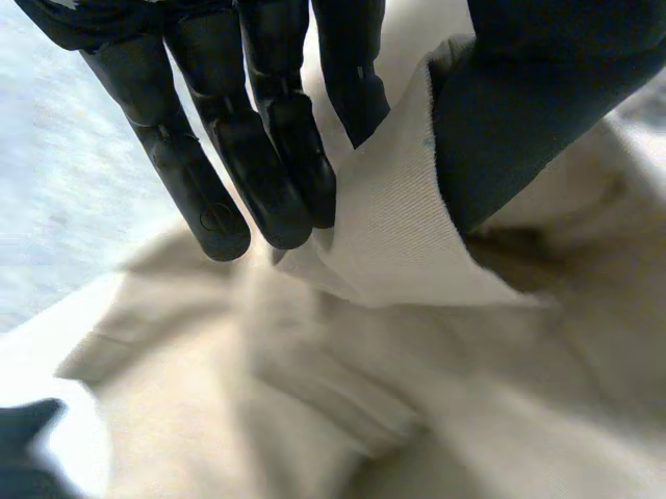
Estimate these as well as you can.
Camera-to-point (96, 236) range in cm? 57.4
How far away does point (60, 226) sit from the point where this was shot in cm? 55.1
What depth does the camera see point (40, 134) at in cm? 51.8
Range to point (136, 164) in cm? 58.1
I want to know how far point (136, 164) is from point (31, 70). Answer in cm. 15.8
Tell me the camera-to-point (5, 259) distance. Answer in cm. 52.9
